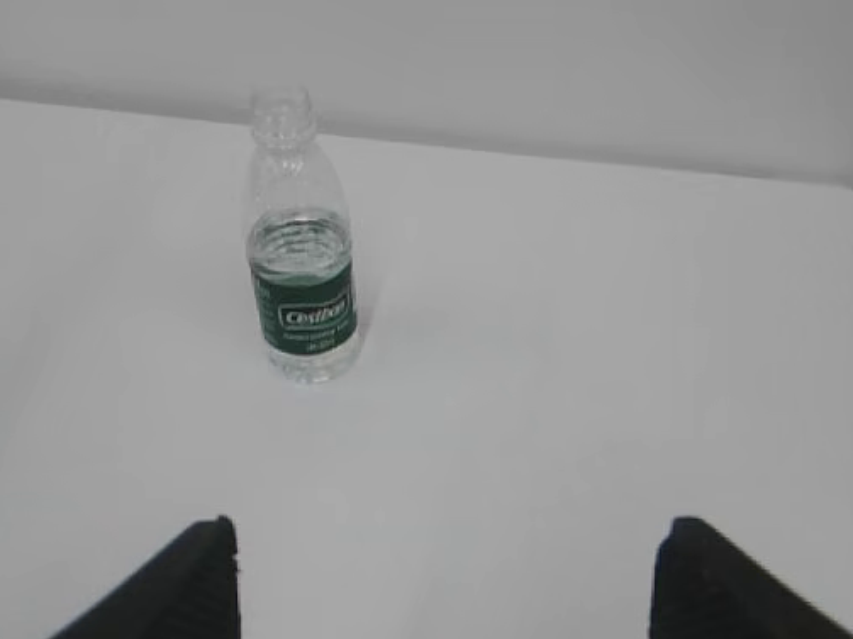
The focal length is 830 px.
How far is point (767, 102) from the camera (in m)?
0.651
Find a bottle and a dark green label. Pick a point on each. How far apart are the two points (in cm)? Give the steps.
Bottle: pixel (295, 202), depth ~ 43.7 cm
Dark green label: pixel (306, 321), depth ~ 47.6 cm
Offset in the image plane ~ 6.0 cm
Depth offset = 47.6 - 43.7 = 3.9 cm
Straight-line distance = sqrt(offset in the image plane**2 + depth offset**2) = sqrt(6.0**2 + 3.9**2) = 7.2 cm
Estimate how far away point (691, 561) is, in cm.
10.4
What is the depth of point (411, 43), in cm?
66.5
